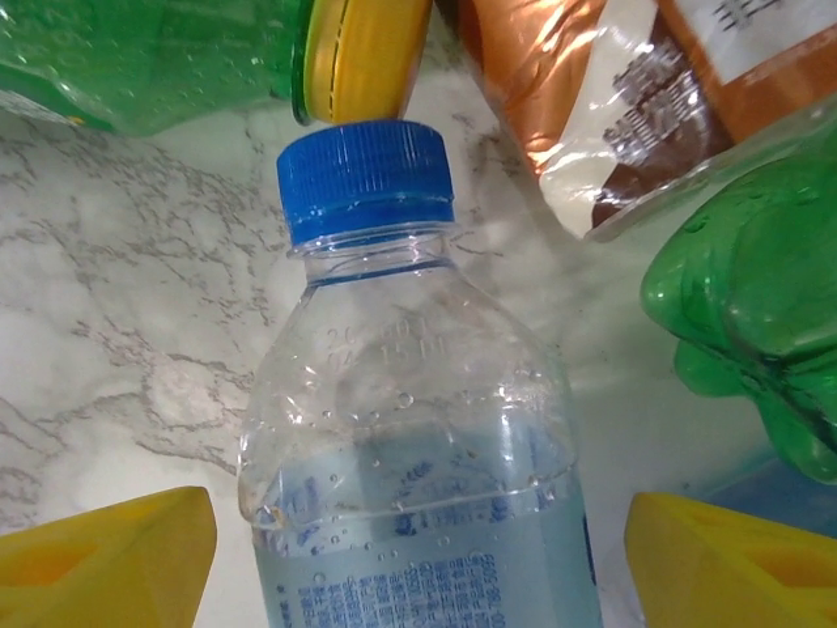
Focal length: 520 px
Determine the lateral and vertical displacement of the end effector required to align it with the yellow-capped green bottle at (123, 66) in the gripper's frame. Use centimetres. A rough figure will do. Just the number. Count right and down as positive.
(-5, -7)
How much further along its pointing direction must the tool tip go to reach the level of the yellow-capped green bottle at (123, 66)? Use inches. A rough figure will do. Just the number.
1
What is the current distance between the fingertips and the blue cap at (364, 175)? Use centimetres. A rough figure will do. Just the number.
6
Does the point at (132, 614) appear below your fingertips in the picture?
yes
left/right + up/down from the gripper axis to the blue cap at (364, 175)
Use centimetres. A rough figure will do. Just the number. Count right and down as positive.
(-1, -6)
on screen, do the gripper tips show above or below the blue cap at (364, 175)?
below
